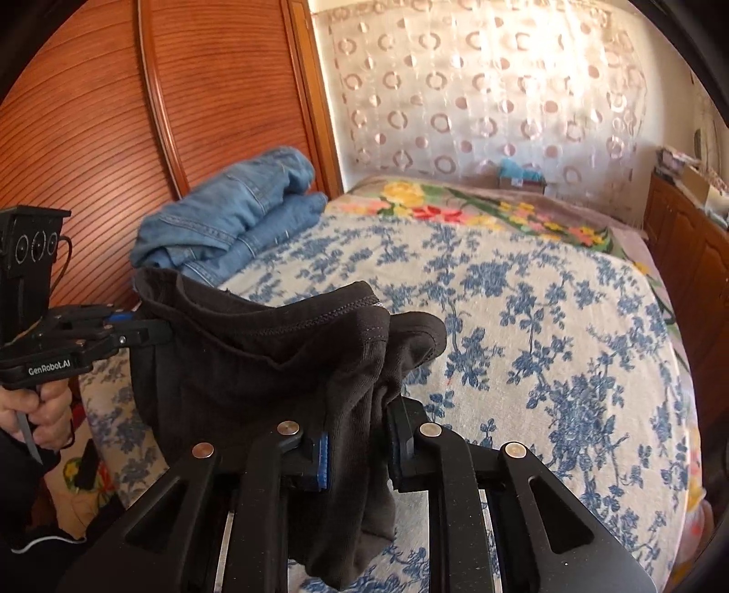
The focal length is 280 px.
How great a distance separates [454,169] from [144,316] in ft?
6.791

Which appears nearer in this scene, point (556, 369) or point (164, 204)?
point (556, 369)

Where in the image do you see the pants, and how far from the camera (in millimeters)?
(274, 365), 116 millimeters

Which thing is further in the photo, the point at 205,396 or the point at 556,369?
the point at 556,369

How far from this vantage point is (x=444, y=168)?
71.36 inches

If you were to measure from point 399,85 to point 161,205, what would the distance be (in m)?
1.743

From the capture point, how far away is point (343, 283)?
300mm

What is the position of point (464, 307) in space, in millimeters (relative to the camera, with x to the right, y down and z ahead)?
(98, 5, 243)

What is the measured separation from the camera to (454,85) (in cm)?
136.5

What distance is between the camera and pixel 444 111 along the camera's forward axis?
60.27 inches

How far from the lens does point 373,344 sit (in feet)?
0.323

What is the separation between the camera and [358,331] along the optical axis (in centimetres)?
10.1

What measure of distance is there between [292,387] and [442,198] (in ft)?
3.968

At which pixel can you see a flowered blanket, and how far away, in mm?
[479, 205], 1043 mm

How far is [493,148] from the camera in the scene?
1538mm

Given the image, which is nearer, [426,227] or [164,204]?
[426,227]

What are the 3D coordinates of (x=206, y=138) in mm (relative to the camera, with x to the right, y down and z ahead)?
(-509, -554, 740)

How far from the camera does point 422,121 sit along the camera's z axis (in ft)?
5.432

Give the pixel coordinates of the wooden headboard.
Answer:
(114, 114)

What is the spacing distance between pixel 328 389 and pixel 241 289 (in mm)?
271
